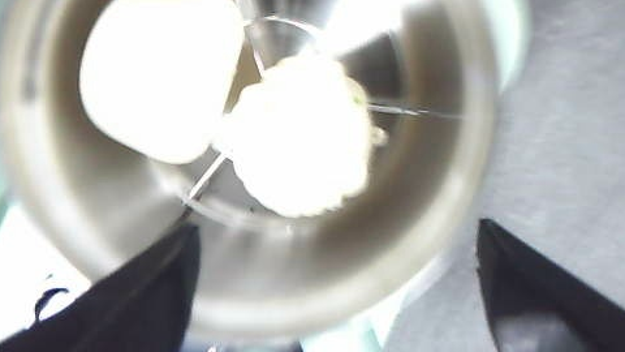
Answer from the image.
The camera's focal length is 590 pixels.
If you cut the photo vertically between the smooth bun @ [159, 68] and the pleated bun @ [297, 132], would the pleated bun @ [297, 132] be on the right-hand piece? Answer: yes
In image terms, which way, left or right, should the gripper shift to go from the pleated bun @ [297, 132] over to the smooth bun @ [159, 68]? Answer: left
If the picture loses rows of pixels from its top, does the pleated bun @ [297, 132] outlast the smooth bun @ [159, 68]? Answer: yes
